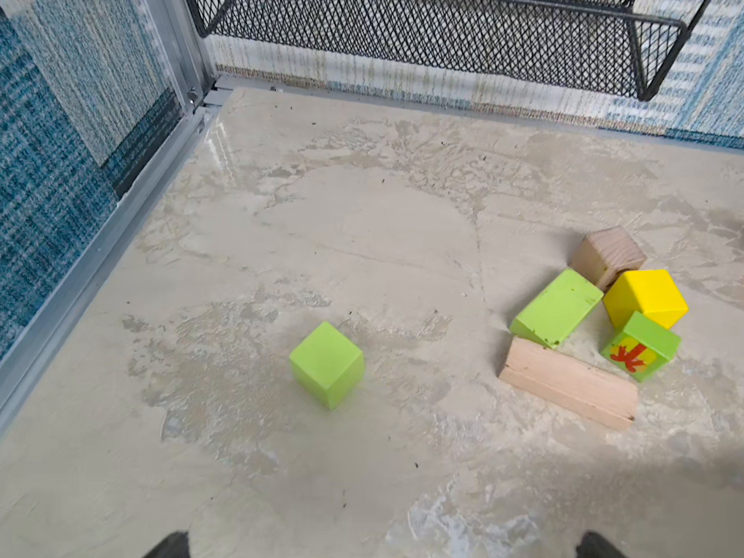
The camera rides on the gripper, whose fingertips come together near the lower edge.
Is the green cube at column 327, row 363 left or right of the gripper, and by how much, in mm? Return JSON. Use signs: + is left.
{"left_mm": 32}
How far is the green cube at column 327, row 363 in front of your fingers, counting only the direction they point, in mm? Return JSON.
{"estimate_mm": 119}
